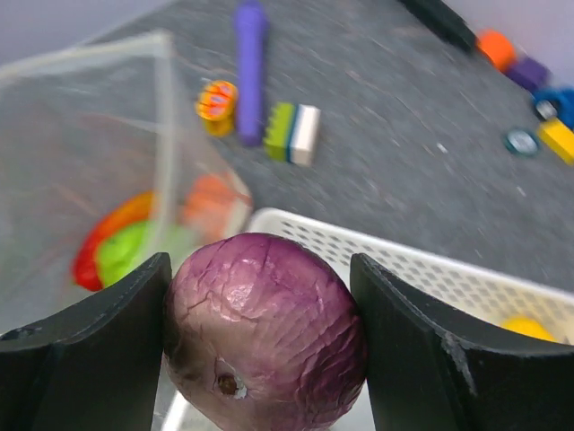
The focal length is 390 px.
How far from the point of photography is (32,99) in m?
0.19

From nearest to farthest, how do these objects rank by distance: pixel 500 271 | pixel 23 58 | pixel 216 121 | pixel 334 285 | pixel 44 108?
pixel 334 285 < pixel 44 108 < pixel 500 271 < pixel 216 121 < pixel 23 58

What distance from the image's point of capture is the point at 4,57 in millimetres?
596

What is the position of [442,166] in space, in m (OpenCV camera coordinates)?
(0.181, -0.057, 0.461)

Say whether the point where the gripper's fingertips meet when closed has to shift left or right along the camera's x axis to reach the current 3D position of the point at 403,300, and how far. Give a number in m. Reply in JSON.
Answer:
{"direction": "right", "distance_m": 0.038}

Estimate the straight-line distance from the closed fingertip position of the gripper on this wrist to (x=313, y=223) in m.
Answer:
0.19

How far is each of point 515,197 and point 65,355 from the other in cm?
47.8

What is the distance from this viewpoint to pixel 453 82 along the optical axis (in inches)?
20.46

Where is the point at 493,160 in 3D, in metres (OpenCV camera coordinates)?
(0.241, -0.064, 0.463)

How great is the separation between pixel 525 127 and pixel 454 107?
0.279ft

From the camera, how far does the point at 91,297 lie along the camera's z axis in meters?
0.10

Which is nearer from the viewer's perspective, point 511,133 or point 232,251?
point 232,251

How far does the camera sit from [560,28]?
1.537ft

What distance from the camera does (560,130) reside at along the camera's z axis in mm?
463

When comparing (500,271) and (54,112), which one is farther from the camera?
(500,271)

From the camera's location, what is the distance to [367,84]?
523mm

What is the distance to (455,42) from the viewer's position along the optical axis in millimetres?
540

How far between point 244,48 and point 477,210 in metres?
0.35

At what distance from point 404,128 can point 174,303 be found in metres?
0.43

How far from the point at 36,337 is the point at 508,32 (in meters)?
0.62

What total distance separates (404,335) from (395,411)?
22mm

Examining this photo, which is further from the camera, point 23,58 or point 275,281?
point 23,58

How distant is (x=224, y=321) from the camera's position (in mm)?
109

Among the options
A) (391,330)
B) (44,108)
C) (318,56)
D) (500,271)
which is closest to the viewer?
(391,330)

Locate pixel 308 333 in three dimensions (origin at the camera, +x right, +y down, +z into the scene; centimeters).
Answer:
(0.6, 3.3, 10.9)

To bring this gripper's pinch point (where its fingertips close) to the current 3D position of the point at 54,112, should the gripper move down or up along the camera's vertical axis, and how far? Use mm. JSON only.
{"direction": "up", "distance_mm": 75}

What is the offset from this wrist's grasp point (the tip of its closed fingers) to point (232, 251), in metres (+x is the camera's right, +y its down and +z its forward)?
(-0.008, -0.006, -0.030)
